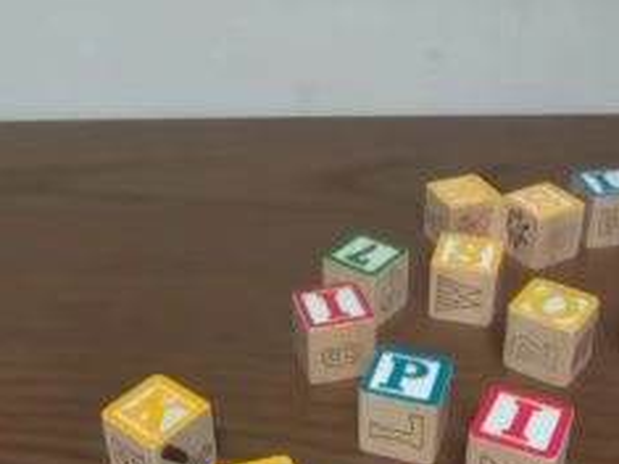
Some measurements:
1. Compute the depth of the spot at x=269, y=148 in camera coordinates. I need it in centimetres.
57.9 centimetres.
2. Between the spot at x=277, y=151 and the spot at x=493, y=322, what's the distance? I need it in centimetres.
22.4 centimetres.
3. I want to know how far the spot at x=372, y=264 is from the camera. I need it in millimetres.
393 millimetres.
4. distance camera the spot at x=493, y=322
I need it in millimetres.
403 millimetres.
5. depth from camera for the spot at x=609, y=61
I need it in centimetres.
59.2 centimetres.
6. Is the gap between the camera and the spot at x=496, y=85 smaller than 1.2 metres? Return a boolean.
True
